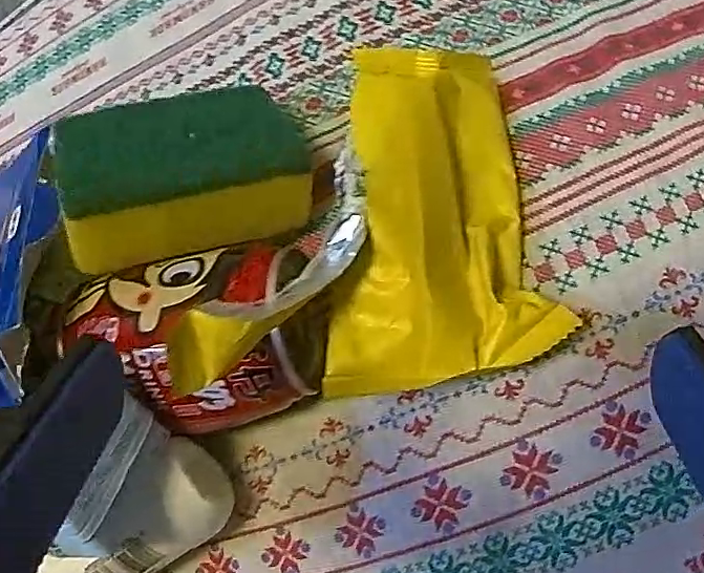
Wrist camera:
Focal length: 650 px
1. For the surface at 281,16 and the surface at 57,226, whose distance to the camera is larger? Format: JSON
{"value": "surface at 281,16"}
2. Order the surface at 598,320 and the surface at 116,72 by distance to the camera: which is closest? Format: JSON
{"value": "surface at 598,320"}
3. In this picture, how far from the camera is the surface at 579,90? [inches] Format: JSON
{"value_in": 8.6}
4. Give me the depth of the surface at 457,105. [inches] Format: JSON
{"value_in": 8.5}
